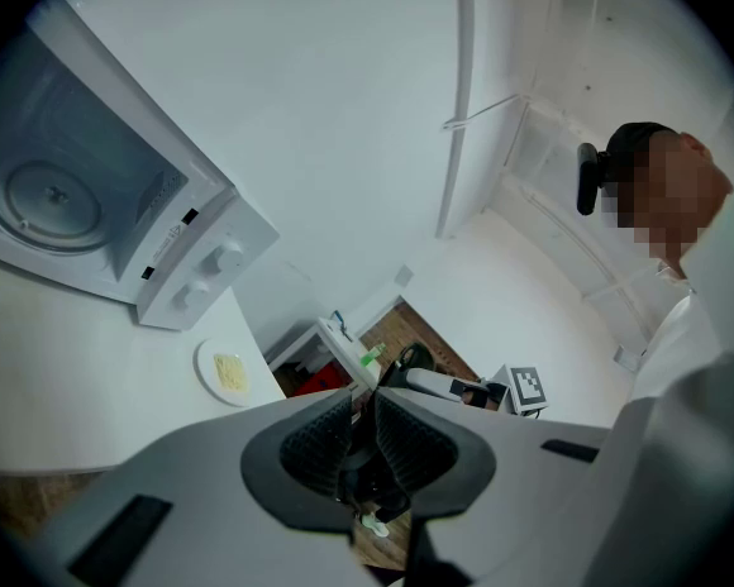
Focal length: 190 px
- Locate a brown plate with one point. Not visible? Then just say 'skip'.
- skip
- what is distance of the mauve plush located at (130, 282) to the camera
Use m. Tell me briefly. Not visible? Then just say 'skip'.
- skip
